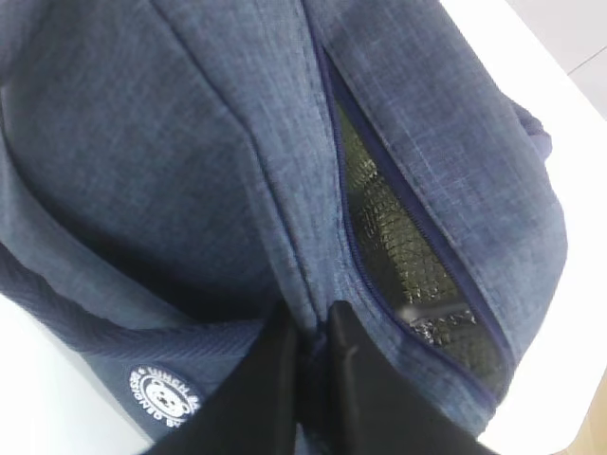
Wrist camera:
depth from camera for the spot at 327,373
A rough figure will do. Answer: 9 cm
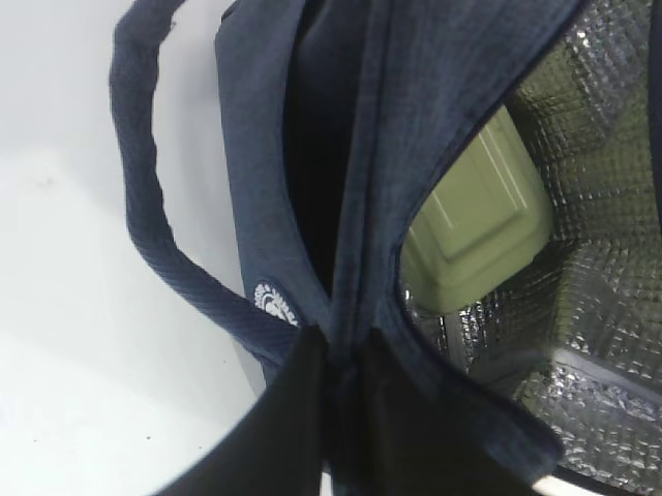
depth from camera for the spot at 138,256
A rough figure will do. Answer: 23 cm
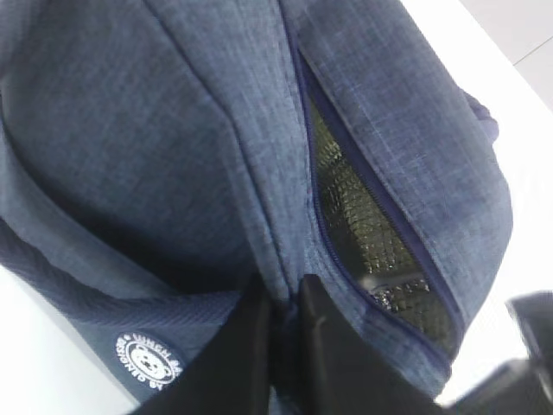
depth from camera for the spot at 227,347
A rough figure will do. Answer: 8 cm
